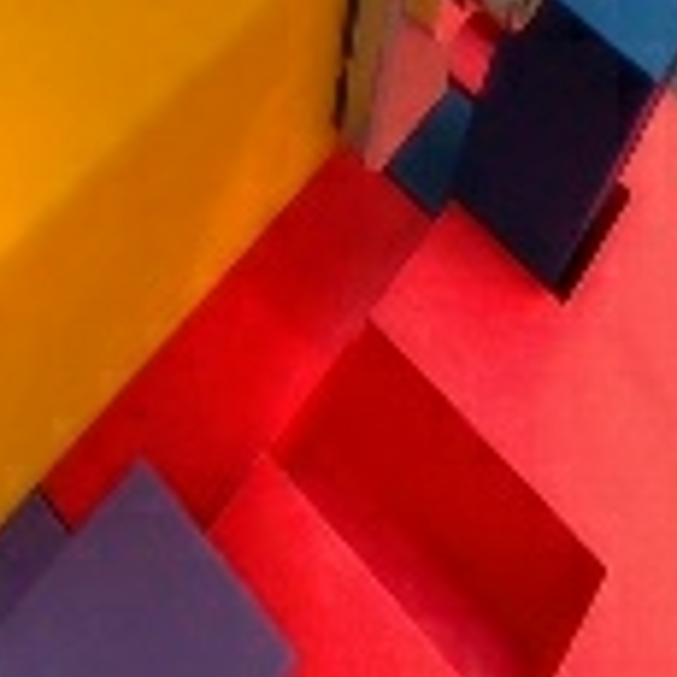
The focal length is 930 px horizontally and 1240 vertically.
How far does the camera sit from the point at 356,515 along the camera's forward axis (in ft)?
0.79

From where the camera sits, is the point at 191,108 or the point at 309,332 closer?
the point at 191,108

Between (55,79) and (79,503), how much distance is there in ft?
0.35

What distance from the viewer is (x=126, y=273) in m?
0.11

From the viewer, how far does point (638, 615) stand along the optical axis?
0.633 ft

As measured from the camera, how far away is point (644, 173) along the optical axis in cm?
23.6

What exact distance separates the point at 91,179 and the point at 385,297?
4.84 inches

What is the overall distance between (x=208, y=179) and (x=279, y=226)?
0.364ft

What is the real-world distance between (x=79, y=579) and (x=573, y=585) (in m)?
0.12

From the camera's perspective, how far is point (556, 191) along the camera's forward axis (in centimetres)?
20.0

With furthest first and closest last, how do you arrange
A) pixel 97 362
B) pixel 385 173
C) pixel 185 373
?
pixel 385 173
pixel 185 373
pixel 97 362

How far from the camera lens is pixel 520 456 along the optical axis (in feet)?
0.66

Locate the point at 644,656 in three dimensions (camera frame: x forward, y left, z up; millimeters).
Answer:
(190, -58, -45)

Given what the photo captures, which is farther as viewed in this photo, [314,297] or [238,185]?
[314,297]

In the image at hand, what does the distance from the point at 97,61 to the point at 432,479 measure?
0.462 ft

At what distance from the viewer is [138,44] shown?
0.321 ft

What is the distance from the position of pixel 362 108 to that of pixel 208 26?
1.31 inches

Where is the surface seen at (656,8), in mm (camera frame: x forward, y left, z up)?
(178, -60, 47)

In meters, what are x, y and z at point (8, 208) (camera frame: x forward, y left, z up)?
(0.087, 0.032, 0.009)

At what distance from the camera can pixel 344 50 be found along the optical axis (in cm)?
12.6

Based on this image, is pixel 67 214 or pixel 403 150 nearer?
pixel 67 214

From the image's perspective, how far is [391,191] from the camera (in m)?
0.23

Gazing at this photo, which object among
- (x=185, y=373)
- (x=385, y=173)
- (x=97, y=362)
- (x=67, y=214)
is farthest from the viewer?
(x=385, y=173)
